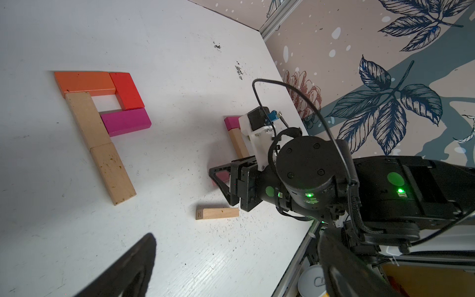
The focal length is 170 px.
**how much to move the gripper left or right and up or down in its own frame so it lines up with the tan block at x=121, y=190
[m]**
The gripper should go 0.149 m left and 0.058 m down.

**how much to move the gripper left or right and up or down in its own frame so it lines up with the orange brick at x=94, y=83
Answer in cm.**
Go 20.3 cm left and 5.5 cm up.

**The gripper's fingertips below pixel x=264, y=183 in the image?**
Yes.

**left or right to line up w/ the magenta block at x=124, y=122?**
Left, no doubt.

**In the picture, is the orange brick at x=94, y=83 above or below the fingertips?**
The orange brick at x=94, y=83 appears above the fingertips in the picture.

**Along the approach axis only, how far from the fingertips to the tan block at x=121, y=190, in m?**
About 0.106 m along the axis.

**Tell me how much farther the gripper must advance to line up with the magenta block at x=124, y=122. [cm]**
17.3 cm ahead.

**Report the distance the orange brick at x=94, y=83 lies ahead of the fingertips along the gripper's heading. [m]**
Approx. 0.189 m.

